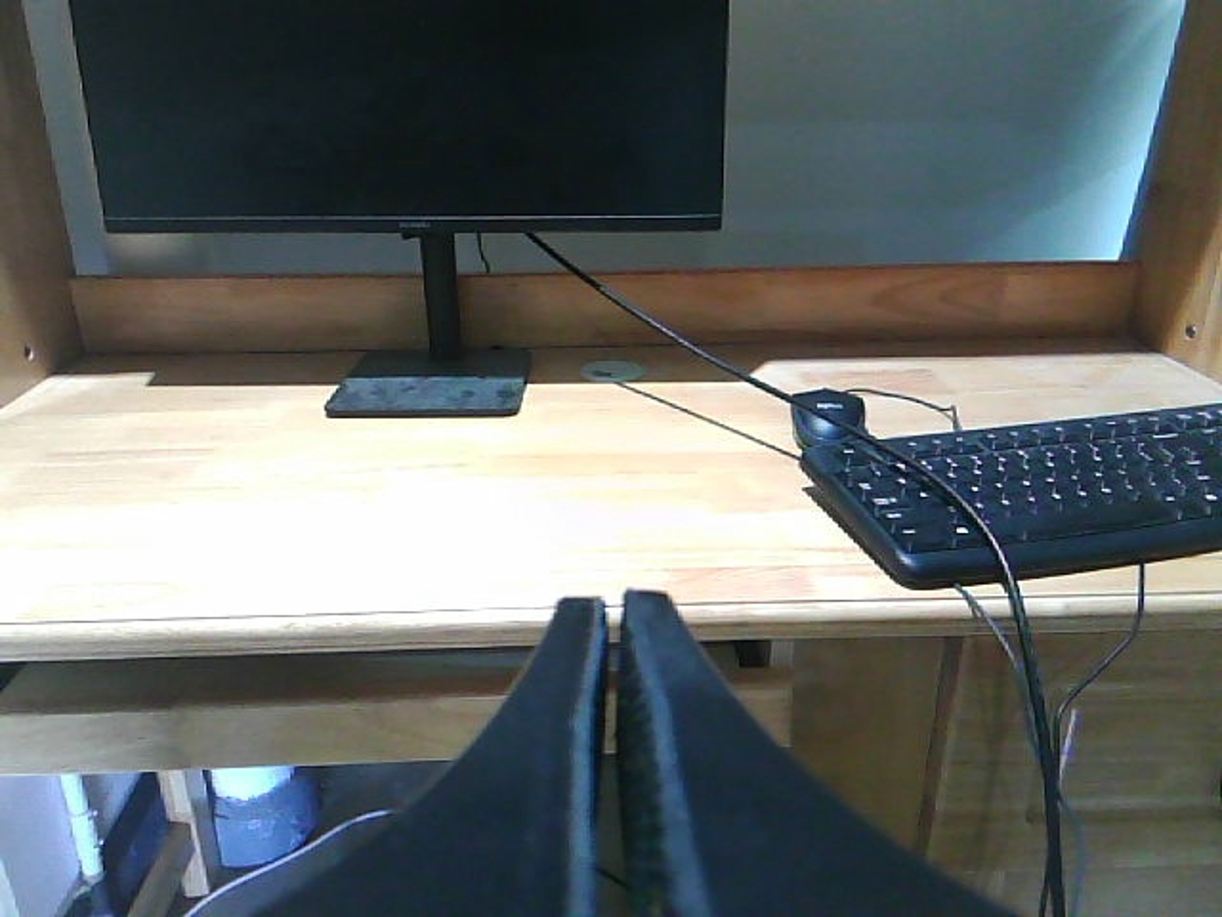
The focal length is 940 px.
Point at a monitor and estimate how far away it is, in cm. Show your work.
Position in the image: (398, 115)
Edge pixels: (102, 207), (718, 207)
Apparent size = 718 - 102 = 616 px
True size ≈ 53.4 cm
Depth = focal length * true size / apparent size = 940 * 53.4 / 616 = 81.5 cm
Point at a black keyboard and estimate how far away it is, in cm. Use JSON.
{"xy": [1032, 488], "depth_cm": 63.3}
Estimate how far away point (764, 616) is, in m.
0.553
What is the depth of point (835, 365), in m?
0.961
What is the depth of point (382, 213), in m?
0.832
